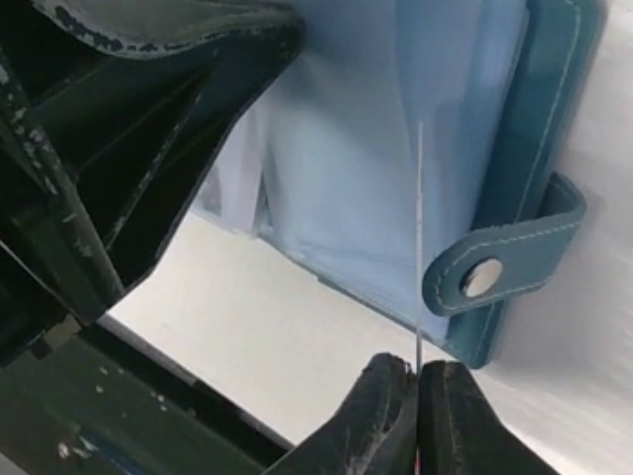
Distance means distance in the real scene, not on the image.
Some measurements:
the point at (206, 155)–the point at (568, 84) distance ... 8.3 cm.
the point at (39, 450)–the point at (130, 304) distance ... 16.2 cm.
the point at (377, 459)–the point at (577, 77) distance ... 10.8 cm.
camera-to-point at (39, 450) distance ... 43.9 cm.
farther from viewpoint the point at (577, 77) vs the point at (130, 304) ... The point at (130, 304).
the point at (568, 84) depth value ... 16.4 cm.
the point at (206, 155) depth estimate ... 18.6 cm.
